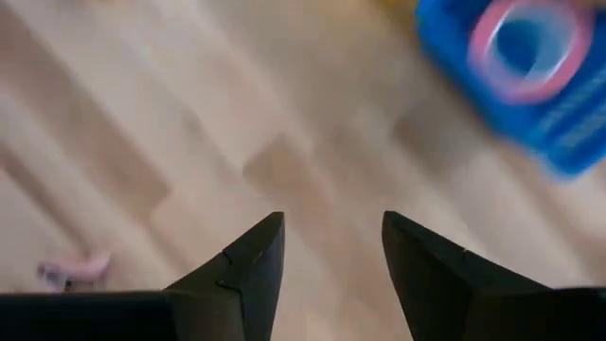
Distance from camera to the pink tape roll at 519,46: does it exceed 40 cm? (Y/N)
N
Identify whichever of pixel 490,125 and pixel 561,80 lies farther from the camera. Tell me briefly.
Pixel 490,125 is further away.
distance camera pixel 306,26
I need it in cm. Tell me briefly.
Roughly 19.4 cm.
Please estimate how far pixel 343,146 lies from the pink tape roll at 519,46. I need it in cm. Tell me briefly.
Best guess: 11.2 cm.
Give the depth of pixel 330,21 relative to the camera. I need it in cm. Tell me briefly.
That's 19.2 cm.
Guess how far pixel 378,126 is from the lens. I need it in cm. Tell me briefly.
19.9 cm.
